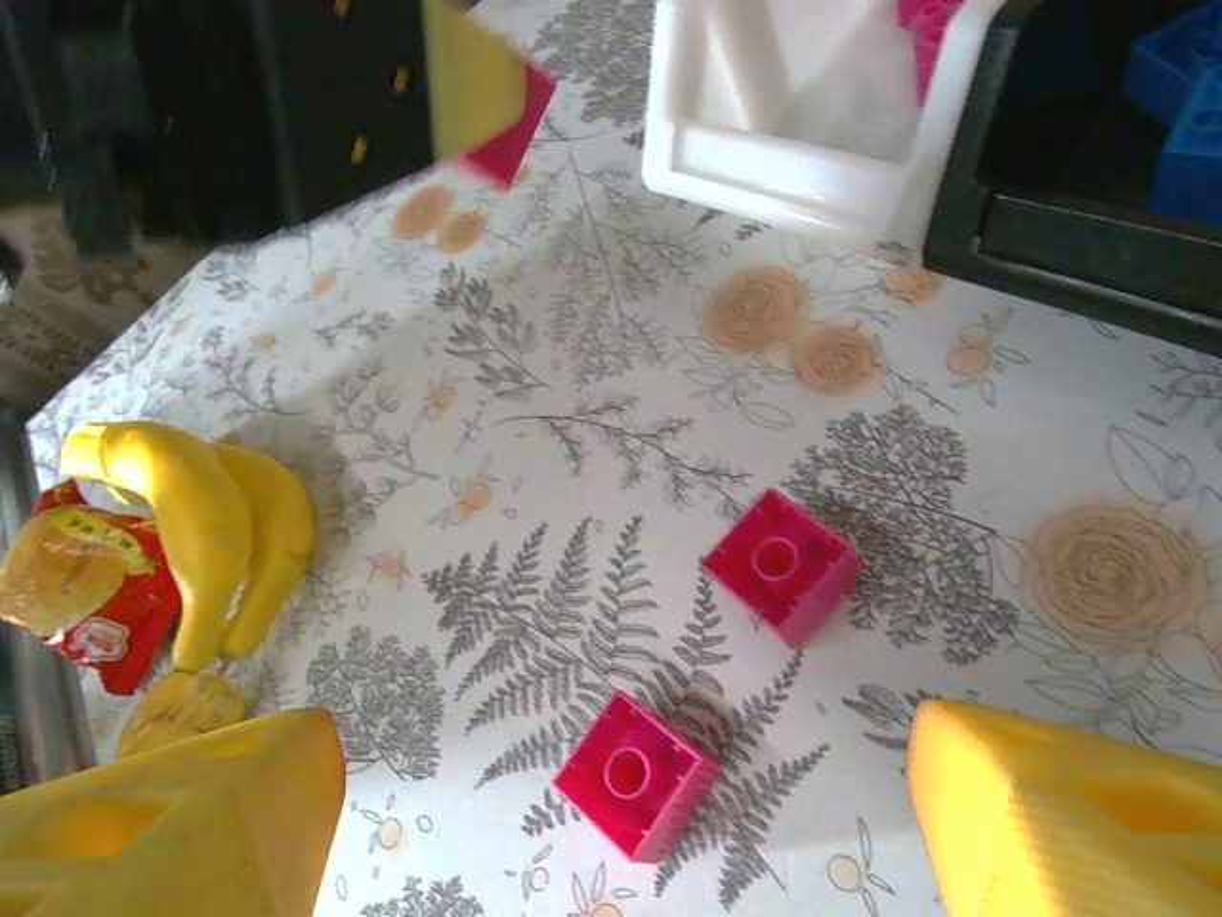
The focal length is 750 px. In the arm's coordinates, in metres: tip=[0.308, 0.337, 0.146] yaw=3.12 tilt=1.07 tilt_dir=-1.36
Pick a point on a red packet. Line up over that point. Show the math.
Red packet: at (96, 583)
Where the gripper would land: (814, 843)
Offset right in the picture ≈ -0.281 m
Offset up in the picture ≈ 0.112 m
Picture right, in the arm's axes = (cos(yaw), sin(yaw)) = (cos(3.12), sin(3.12)) = (-1.000, 0.022)
Picture up, in the arm's axes = (-sin(yaw), cos(yaw)) = (-0.022, -1.000)
Move = offset right × picture right + offset up × picture up = -0.281 × (-1.000, 0.022) + 0.112 × (-0.022, -1.000) = (0.279, -0.118) m
Target = tip + move = (0.308, 0.337) + (0.279, -0.118) = (0.587, 0.219) m
Length of the move = √(0.279² + (-0.118)²) = 0.303 m
Lined up already (within 0.02 m)? 0.303 ≥ 0.02, so no
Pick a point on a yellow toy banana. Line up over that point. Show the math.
Yellow toy banana: at (212, 505)
Where the gripper would land: (814, 843)
Offset right in the picture ≈ -0.191 m
Offset up in the picture ≈ 0.117 m
Picture right, in the arm's axes = (cos(yaw), sin(yaw)) = (cos(3.12), sin(3.12)) = (-1.000, 0.022)
Picture up, in the arm's axes = (-sin(yaw), cos(yaw)) = (-0.022, -1.000)
Move = offset right × picture right + offset up × picture up = -0.191 × (-1.000, 0.022) + 0.117 × (-0.022, -1.000) = (0.188, -0.121) m
Target = tip + move = (0.308, 0.337) + (0.188, -0.121) = (0.496, 0.216) m
Length of the move = √(0.188² + (-0.121)²) = 0.224 m
Lined up already (within 0.02 m)? 0.224 ≥ 0.02, so no
